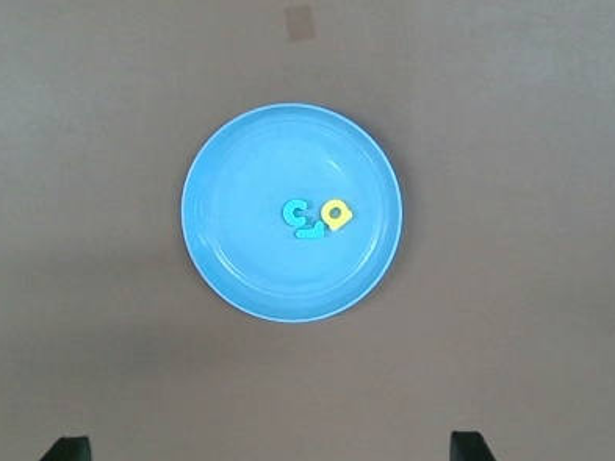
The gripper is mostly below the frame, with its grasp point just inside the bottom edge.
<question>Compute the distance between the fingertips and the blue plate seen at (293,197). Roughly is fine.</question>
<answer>around 40 cm</answer>
